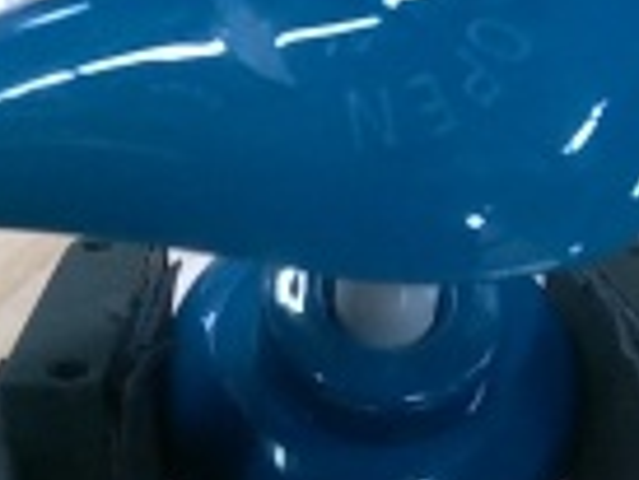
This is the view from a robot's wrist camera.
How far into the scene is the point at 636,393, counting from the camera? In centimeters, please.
8.5 centimeters
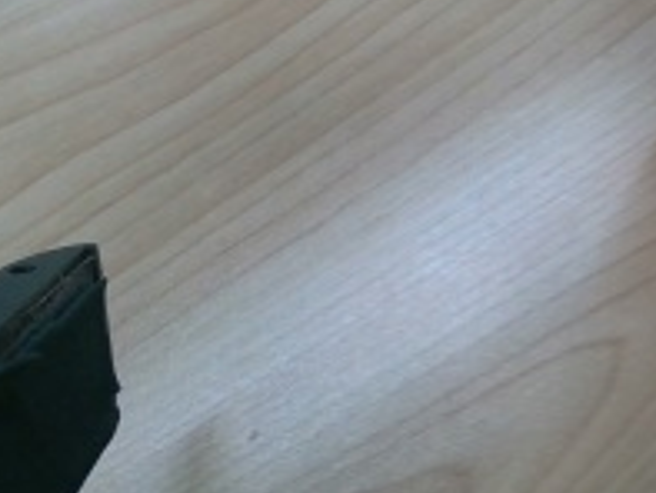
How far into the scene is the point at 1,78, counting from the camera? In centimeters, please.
16.8 centimeters
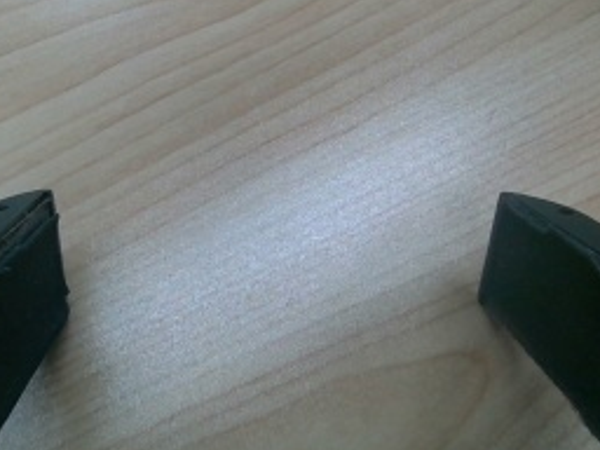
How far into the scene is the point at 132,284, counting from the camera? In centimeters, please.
9.9 centimeters
